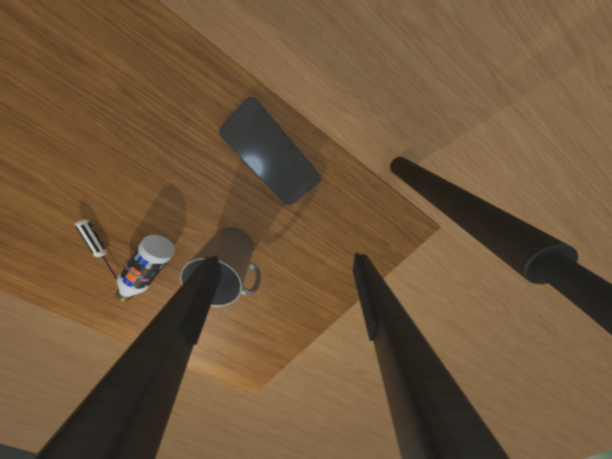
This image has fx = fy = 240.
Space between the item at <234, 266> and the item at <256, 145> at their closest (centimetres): 9.6
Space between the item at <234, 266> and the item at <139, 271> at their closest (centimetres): 6.5
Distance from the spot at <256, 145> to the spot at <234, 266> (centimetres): 18.6
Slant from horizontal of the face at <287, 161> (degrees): 0
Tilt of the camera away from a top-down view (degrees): 27
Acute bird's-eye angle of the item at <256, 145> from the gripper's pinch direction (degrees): 50
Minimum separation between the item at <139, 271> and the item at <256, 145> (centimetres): 22.0
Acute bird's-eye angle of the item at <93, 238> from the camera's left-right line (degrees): 83
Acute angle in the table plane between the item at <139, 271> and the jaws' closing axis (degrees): 47
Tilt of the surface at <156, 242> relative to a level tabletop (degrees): 90
